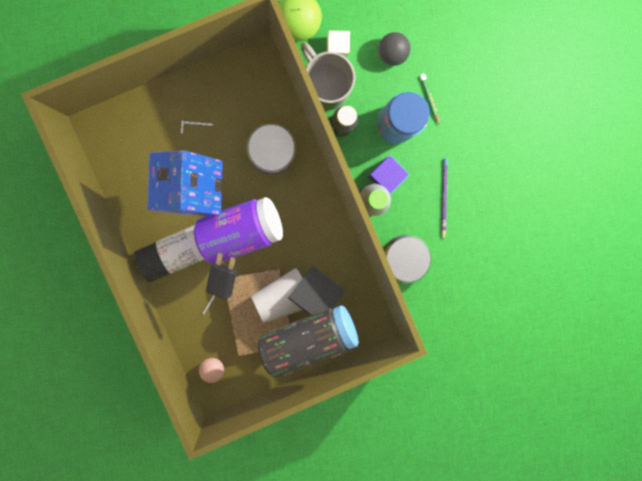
Give an estimate of the distance between the bottle at (375, 199) and the mug at (329, 76). 10.3 inches
Find the depth of the bottle at (375, 199). 39.1 inches
The ball at (211, 370) — depth? 42.0 inches
